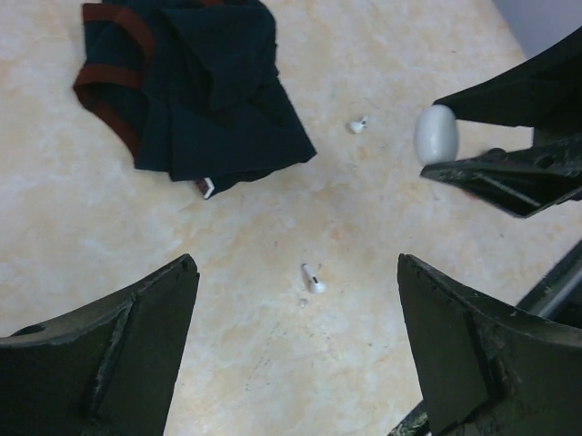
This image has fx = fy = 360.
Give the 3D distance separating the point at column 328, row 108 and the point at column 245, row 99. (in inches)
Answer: Roughly 5.1 in in a straight line.
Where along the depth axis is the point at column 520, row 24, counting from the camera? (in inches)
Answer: Around 25.2 in.
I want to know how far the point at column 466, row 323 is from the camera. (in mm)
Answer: Estimated at 87 mm.
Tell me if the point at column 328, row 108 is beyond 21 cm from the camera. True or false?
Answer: True.
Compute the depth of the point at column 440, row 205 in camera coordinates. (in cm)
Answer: The camera is 46.8 cm from the point at column 440, row 205.
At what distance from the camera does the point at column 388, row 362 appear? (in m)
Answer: About 0.387 m from the camera.
